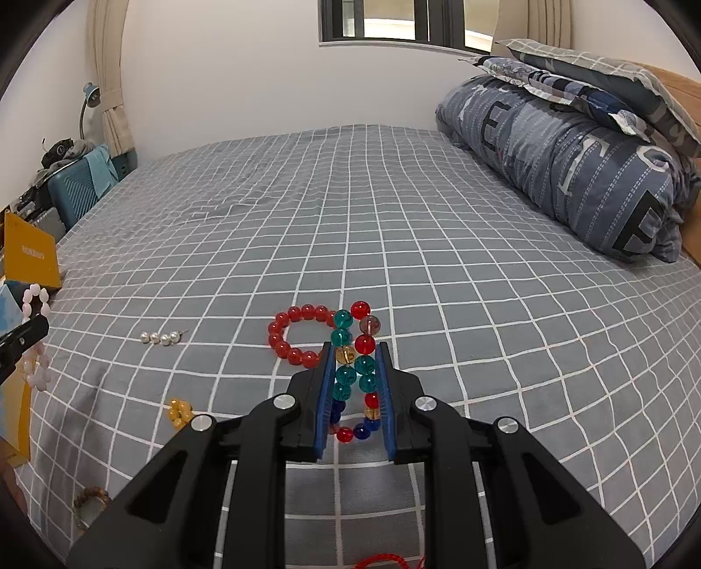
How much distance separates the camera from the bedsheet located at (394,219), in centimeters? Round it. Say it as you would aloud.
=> Forty-four centimetres
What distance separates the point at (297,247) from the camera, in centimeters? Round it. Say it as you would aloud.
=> Thirty-seven centimetres
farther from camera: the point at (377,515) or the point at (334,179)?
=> The point at (334,179)
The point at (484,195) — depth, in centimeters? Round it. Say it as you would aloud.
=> Fifty-five centimetres
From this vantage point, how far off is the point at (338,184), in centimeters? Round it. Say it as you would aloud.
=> Sixty centimetres
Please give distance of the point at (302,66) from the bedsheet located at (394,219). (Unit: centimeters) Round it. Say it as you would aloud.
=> Eighty-three centimetres
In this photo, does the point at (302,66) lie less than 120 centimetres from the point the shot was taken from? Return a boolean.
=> True
